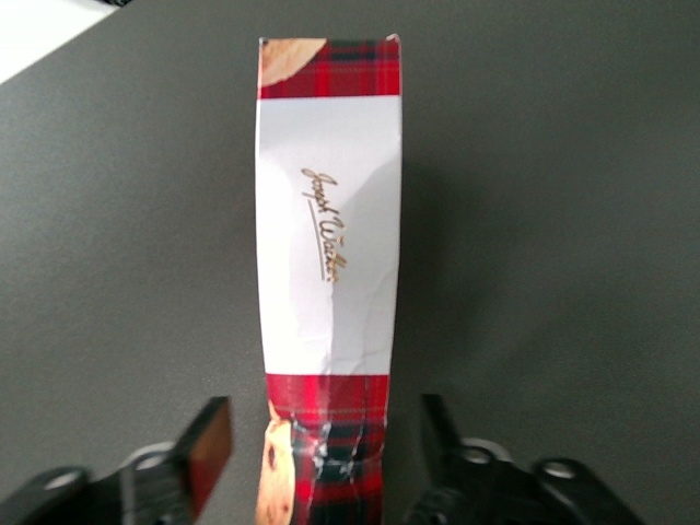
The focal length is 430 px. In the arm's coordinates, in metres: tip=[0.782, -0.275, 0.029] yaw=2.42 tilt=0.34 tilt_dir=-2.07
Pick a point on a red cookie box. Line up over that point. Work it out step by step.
Red cookie box: at (328, 273)
Going straight down, the gripper lands at: (321, 404)
Error right in the image ≈ 0.012 m
Error up in the image ≈ 0.040 m
Image right, in the arm's axes = (cos(yaw), sin(yaw)) = (cos(2.42), sin(2.42)) = (-0.751, 0.661)
Image up, in the arm's axes = (-sin(yaw), cos(yaw)) = (-0.661, -0.751)
Move = error right × image right + error up × image up = 0.012 × (-0.751, 0.661) + 0.040 × (-0.661, -0.751) = (-0.035, -0.022) m
New position = tip + move = (0.782, -0.275) + (-0.035, -0.022) = (0.747, -0.297) m
Distance to move = √((-0.035)² + (-0.022)²) = 0.041 m
Lined up to begin with (within 0.02 m)? 0.041 ≥ 0.02, so no
